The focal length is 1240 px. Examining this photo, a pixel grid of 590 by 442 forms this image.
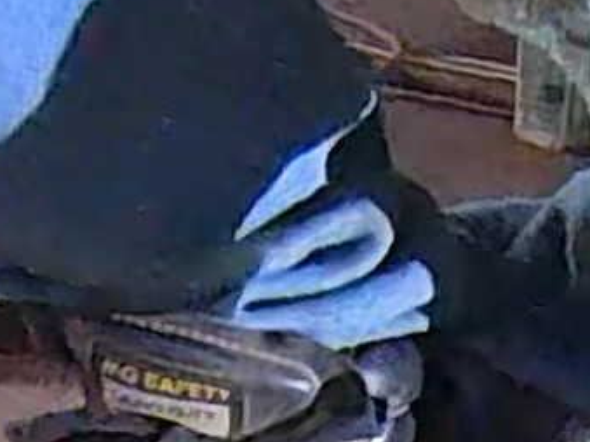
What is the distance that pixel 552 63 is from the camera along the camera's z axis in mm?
467

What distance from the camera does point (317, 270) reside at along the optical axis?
330 millimetres

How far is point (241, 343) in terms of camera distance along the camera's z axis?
33.0 cm

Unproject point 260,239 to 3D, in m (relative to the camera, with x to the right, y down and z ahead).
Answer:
(-0.009, 0.005, 0.322)

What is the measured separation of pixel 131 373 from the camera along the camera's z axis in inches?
13.11

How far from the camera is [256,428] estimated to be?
0.339 meters

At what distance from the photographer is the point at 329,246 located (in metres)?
0.332

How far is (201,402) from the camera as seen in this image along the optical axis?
334 mm

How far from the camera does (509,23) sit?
477 mm

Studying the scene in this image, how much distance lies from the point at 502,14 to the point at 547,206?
94 mm

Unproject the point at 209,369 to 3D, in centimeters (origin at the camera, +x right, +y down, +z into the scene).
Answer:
(-2.2, 3.9, 33.1)

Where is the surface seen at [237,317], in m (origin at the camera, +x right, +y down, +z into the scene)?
(-0.014, 0.025, 0.318)

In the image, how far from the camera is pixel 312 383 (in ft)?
1.089
